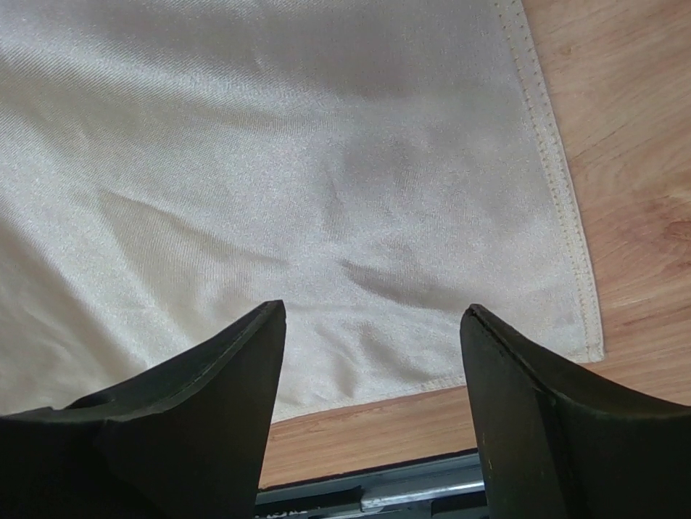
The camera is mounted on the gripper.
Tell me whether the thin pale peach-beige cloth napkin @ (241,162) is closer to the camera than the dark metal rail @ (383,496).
Yes.
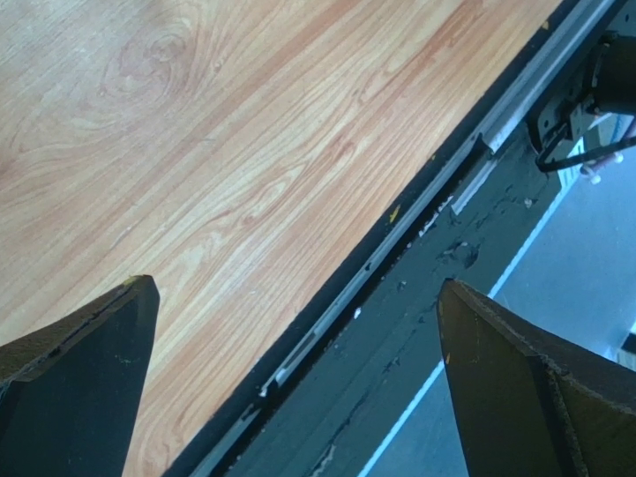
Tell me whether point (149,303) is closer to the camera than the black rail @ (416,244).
Yes.
